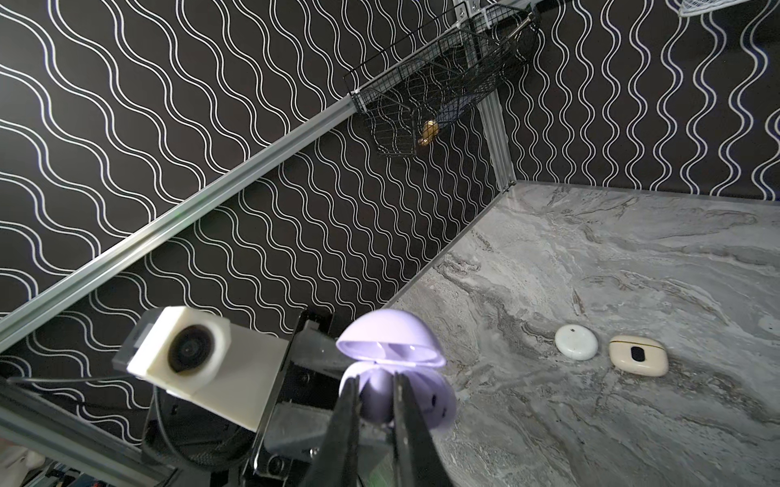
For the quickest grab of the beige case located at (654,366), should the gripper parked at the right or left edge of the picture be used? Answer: right
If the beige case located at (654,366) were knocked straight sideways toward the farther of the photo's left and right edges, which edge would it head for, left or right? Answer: left
